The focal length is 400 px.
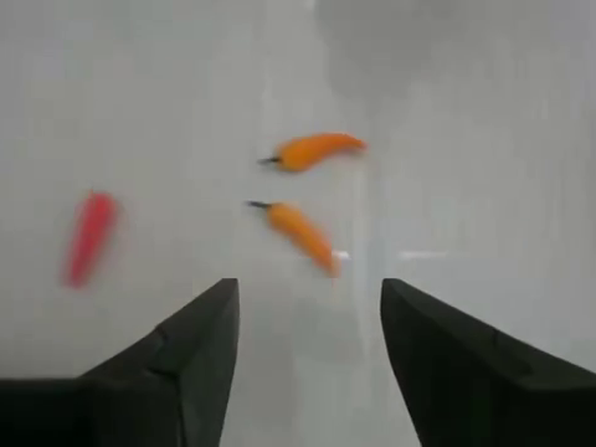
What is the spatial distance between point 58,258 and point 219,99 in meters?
0.141

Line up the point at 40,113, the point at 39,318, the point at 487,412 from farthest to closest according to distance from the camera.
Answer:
the point at 40,113 > the point at 39,318 > the point at 487,412

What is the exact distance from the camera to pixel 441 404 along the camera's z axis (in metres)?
0.077

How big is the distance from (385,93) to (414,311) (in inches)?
8.47

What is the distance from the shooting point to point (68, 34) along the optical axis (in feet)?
0.863

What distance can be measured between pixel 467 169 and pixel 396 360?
20.2cm

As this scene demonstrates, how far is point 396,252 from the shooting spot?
0.828ft

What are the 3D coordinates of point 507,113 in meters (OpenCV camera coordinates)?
(0.139, -0.074, 0.277)

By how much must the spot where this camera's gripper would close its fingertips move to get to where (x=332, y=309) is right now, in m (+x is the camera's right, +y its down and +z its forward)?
(0.016, 0.032, 0.133)

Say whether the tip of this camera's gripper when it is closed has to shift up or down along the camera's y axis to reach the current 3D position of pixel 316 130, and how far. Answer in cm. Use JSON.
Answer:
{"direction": "up", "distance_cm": 7.9}

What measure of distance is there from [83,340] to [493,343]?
227 mm

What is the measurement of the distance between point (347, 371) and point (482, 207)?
0.438 ft

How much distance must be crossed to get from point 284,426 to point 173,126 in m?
0.195

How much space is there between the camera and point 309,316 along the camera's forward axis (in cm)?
24.1

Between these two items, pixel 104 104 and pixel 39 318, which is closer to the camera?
pixel 39 318

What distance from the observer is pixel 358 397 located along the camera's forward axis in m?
0.234

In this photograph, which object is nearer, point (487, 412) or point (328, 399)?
point (487, 412)

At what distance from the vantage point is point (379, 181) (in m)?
0.260

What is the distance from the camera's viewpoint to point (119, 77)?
260mm

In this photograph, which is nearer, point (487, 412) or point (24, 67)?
point (487, 412)

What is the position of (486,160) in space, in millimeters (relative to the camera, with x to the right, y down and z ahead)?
(122, -41, 269)

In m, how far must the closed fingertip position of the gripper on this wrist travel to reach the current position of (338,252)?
0.141

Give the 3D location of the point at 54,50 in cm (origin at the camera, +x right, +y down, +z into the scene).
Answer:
(-16.4, -11.6, 26.0)

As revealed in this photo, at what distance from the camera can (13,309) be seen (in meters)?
0.226

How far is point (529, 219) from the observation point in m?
0.264

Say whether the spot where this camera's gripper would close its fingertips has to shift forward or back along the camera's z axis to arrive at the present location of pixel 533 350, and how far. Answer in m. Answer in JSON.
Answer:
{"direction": "back", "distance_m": 0.039}

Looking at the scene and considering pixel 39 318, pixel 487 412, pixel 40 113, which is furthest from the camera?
pixel 40 113
